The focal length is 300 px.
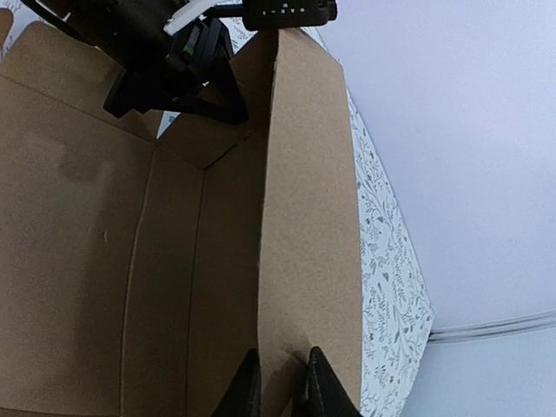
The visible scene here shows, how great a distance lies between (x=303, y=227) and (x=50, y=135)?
0.20 meters

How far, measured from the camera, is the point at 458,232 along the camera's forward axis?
620mm

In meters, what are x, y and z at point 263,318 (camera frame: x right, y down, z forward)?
(-0.005, 0.034, 0.085)

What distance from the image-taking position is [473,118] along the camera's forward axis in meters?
0.52

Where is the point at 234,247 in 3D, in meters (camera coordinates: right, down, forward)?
(-0.033, 0.029, 0.213)

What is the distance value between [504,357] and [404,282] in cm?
35.2

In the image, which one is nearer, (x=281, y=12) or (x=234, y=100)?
(x=281, y=12)

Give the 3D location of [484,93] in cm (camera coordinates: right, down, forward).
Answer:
(42.9, -23.7, 48.6)

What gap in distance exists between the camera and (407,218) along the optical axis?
688 millimetres

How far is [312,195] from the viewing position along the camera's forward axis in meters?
0.12

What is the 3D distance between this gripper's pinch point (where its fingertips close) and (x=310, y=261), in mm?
37

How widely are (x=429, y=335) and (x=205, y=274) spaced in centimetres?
76.8

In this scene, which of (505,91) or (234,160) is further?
(505,91)

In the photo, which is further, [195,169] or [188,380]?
[195,169]

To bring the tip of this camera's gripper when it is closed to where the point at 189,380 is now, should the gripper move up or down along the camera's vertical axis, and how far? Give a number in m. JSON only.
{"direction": "down", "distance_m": 0.092}

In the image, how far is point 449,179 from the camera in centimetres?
59.6

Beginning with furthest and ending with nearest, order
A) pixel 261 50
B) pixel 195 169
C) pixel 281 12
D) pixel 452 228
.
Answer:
pixel 452 228
pixel 195 169
pixel 261 50
pixel 281 12

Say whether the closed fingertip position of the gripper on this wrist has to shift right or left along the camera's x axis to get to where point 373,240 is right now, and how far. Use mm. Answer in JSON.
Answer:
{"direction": "right", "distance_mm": 179}

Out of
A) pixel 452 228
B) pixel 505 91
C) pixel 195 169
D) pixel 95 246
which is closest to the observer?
pixel 95 246

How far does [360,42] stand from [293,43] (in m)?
0.56

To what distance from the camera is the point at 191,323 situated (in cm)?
22.8

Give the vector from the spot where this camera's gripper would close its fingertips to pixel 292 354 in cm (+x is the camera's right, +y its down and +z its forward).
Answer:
(0.3, -0.5, -0.7)

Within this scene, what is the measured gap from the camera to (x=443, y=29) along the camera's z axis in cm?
48.4

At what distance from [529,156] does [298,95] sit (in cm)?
62.1

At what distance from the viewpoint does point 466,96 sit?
1.683 ft

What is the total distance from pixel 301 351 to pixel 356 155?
0.54 meters

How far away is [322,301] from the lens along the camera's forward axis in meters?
0.11
